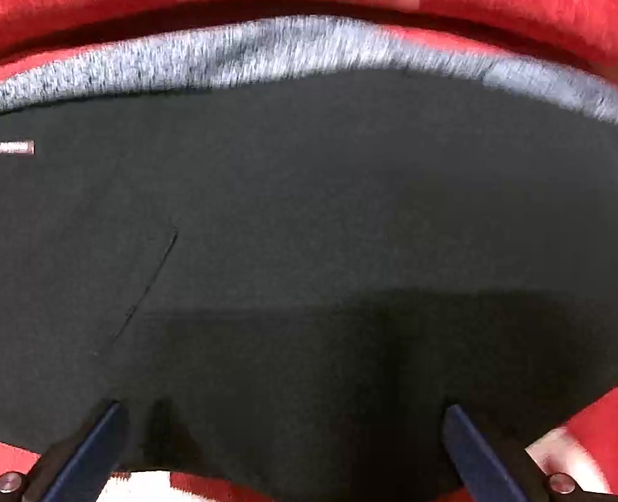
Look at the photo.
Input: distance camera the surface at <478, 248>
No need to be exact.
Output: 14 cm
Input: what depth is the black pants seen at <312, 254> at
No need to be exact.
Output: 14 cm
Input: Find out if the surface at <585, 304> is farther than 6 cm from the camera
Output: yes
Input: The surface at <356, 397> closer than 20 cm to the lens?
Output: yes
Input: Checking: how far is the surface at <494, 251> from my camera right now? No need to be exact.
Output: 14 cm
